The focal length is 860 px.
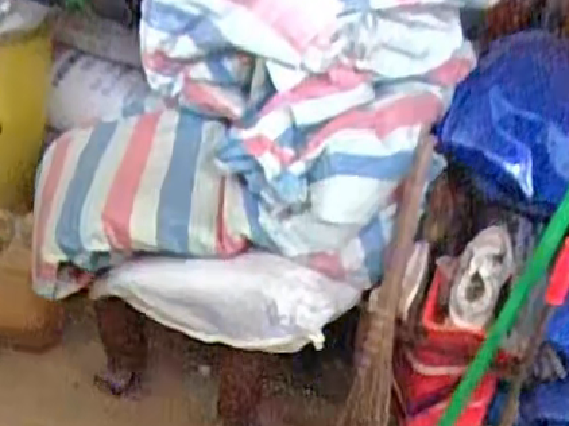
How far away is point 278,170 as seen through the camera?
152.4cm

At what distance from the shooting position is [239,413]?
1983 millimetres

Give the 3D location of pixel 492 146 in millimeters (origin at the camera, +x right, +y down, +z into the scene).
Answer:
(469, -149, 1968)

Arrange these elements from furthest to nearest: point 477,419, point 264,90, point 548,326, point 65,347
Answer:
point 65,347, point 477,419, point 264,90, point 548,326

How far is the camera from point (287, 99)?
5.220 feet

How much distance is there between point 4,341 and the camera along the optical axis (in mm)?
2097

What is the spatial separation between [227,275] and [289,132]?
33.0cm

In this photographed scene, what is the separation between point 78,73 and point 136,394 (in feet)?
2.91

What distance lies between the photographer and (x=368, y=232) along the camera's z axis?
170.1cm

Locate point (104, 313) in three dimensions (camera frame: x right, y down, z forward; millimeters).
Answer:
(-430, 240, 2024)

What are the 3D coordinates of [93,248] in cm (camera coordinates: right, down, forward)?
(-38.5, 7.2, 171.2)

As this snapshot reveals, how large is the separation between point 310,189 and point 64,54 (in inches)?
40.69

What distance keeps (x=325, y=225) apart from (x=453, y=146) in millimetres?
401

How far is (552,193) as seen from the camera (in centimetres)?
207.7

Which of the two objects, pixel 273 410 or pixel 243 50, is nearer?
pixel 243 50

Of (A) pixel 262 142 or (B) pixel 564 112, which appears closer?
(A) pixel 262 142

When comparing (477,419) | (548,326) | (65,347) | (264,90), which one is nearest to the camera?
(548,326)

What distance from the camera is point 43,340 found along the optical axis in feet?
6.71

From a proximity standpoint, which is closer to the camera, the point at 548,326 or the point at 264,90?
the point at 548,326

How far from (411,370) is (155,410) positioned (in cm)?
70.2

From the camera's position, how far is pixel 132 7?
2.14m

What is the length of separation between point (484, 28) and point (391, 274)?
26.31 inches

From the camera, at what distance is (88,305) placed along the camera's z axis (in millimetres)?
2002
